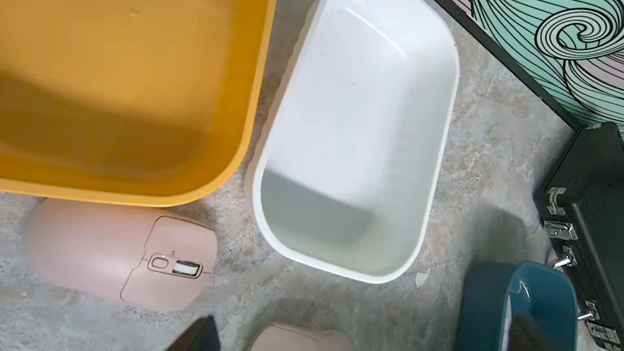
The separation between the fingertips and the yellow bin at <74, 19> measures 10.5 in.
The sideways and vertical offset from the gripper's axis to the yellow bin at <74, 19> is 7.6 in left and 1.8 in up.
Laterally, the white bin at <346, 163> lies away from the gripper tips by 0.6 in left.
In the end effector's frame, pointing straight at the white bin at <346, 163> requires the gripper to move down.
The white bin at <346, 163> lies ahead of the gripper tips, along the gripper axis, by 9.1 in.
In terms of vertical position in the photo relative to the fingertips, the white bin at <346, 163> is further up.
